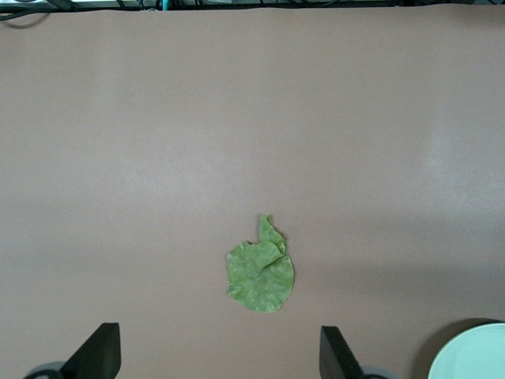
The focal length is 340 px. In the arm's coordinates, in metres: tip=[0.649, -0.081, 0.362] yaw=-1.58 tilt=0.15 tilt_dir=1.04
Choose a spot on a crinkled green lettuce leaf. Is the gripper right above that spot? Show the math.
Crinkled green lettuce leaf: pixel (259, 268)
Spot straight below the gripper: (266, 252)
Offset right in the image ≈ -0.011 m
Offset up in the image ≈ -0.024 m
Image right, in the arm's axes = (cos(yaw), sin(yaw)) = (cos(-1.58), sin(-1.58)) = (-0.009, -1.000)
Image up, in the arm's axes = (-sin(yaw), cos(yaw)) = (1.000, -0.009)
Move = offset right * image right + offset up * image up = -0.011 * (-0.009, -1.000) + (-0.024) * (1.000, -0.009) = (-0.024, 0.011) m
New position = tip + move = (0.649, -0.081) + (-0.024, 0.011) = (0.625, -0.070) m
Distance to move = sqrt((-0.024)^2 + 0.011^2) = 0.026 m
Lined up (within 0.02 m)? 0.026 >= 0.02, so no
